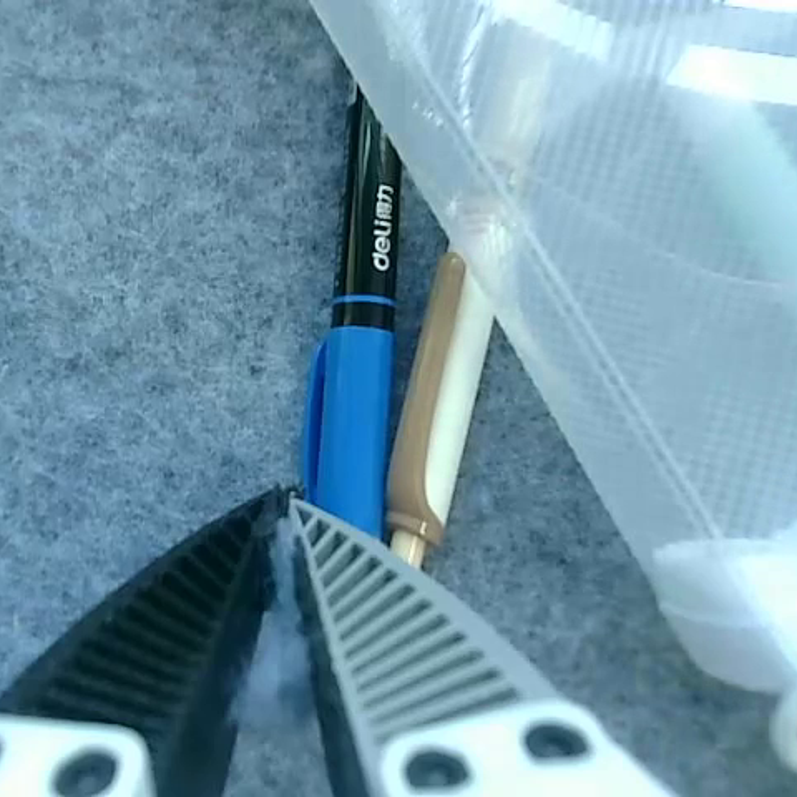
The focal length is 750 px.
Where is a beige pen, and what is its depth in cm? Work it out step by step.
Location: (430, 437)
Opposite edges: (405, 401), (470, 417)
Apparent size = sqrt((470 - 405)**2 + (417 - 401)**2) = 67 px
Real size ~ 1.2 cm
Depth = focal length * real size / apparent size = 750 * 1.2 / 67 = 13.4 cm
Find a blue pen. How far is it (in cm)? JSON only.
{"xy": [347, 417], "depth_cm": 12.8}
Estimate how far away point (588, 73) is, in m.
0.135
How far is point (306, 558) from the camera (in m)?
0.114
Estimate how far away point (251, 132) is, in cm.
14.3
